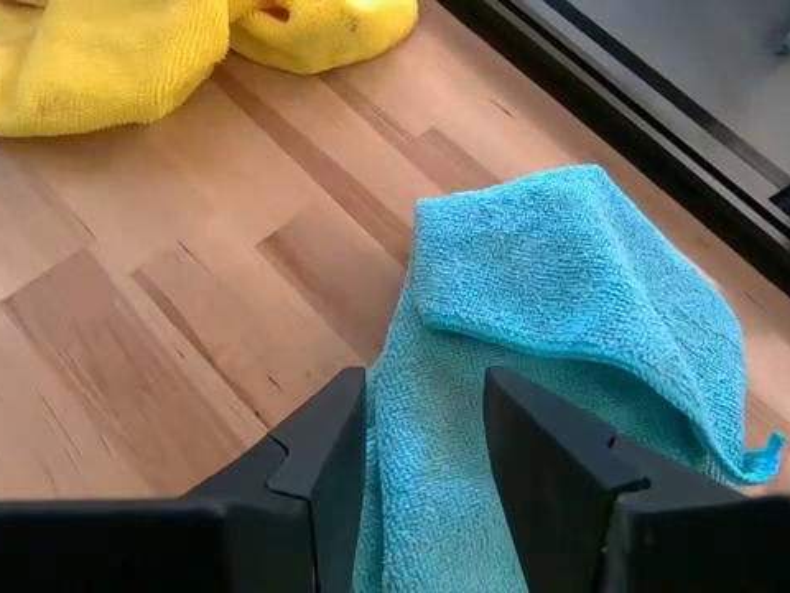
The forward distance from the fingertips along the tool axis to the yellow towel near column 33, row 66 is 6 in.
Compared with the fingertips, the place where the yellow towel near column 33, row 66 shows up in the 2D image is higher.
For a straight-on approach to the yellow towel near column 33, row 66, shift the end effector 6 in to the left and 3 in up.
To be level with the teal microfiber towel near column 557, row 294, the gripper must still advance 3 in.
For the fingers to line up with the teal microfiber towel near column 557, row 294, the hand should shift 2 in to the right.
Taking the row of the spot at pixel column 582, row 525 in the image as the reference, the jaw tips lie above it.
